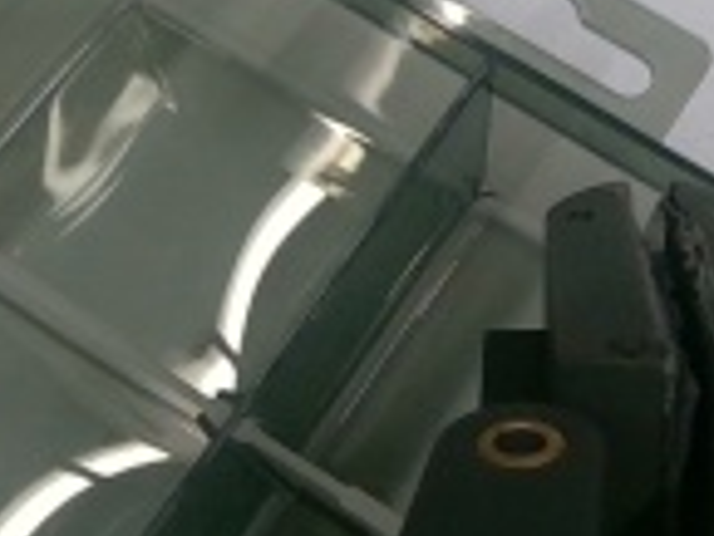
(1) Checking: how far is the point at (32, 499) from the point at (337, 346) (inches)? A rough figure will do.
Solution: 2 inches.
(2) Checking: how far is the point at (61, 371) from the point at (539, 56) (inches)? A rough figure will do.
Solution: 3 inches.
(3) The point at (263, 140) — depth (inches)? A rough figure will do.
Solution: 6 inches.
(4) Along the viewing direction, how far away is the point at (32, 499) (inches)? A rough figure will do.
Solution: 6 inches.
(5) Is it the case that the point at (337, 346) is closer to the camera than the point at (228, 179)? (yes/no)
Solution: Yes.
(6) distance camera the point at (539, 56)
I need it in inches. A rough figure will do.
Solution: 7 inches.
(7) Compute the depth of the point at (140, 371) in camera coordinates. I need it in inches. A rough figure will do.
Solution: 6 inches.
